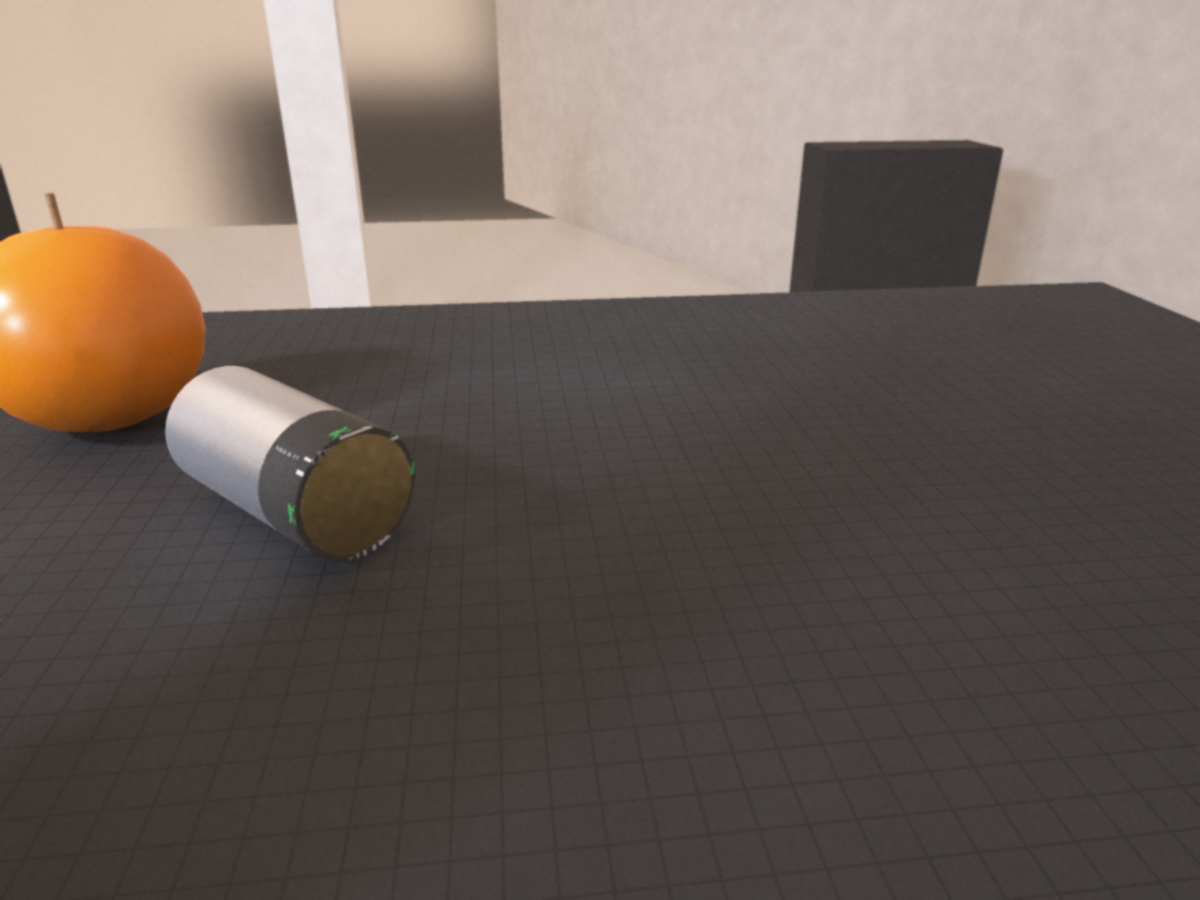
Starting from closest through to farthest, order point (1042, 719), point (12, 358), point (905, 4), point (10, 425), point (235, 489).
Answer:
1. point (1042, 719)
2. point (235, 489)
3. point (12, 358)
4. point (10, 425)
5. point (905, 4)

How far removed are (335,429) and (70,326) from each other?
0.099 meters

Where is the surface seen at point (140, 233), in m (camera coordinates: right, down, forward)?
(-2.213, -1.043, 4.112)

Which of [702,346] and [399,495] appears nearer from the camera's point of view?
[399,495]

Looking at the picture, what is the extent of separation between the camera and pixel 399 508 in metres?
0.209

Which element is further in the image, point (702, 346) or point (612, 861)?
point (702, 346)

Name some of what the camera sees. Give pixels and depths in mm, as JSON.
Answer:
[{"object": "battery", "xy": [292, 461], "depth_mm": 189}]

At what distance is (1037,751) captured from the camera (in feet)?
0.492

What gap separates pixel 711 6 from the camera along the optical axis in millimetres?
3044

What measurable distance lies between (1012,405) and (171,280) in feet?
0.894

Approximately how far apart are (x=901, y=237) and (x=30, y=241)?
1745 mm

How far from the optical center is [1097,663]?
0.561ft

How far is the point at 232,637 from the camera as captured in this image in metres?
0.178

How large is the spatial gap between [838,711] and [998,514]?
3.68 inches

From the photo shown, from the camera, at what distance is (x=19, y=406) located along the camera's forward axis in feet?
0.797

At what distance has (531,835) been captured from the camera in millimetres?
134

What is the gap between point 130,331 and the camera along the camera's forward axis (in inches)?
9.54

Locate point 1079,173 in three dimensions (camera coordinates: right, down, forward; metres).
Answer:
(1.146, -0.661, 2.040)
